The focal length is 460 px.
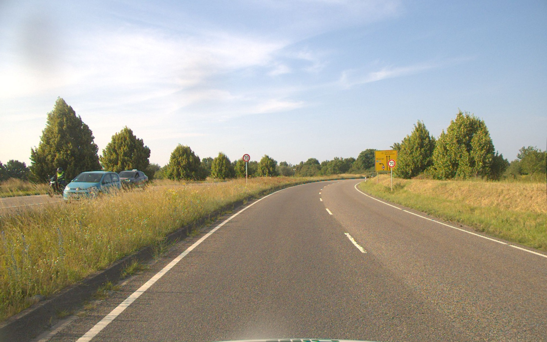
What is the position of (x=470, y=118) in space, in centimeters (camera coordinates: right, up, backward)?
(1366, 337, -3257)

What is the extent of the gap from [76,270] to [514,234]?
11043mm

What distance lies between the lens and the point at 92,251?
280 inches

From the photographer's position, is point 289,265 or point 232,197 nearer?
point 289,265

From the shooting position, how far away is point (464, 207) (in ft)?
59.7

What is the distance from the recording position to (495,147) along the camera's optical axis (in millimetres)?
31266

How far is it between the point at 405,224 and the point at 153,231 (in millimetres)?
8427

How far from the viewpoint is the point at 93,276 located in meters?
6.19

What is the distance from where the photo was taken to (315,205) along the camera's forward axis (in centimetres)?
2302

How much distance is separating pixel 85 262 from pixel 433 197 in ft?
67.0

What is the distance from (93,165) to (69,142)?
3505mm

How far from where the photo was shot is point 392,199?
27881mm

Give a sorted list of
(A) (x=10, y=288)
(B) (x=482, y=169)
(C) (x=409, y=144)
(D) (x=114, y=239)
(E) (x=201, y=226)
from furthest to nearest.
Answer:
1. (C) (x=409, y=144)
2. (B) (x=482, y=169)
3. (E) (x=201, y=226)
4. (D) (x=114, y=239)
5. (A) (x=10, y=288)

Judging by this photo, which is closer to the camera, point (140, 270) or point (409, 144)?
point (140, 270)

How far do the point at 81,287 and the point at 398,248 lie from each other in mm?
6607

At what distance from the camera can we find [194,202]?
1701cm

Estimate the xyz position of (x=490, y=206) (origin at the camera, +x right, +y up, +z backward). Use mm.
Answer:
(7958, -1358, -17262)

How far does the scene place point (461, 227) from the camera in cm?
1439

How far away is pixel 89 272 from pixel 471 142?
3000 centimetres

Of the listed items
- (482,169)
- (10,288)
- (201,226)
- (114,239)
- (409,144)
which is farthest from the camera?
(409,144)

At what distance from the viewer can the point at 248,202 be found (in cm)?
2380

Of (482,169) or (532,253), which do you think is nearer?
(532,253)

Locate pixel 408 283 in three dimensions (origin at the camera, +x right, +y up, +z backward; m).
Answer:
(1.90, -1.60, -6.70)
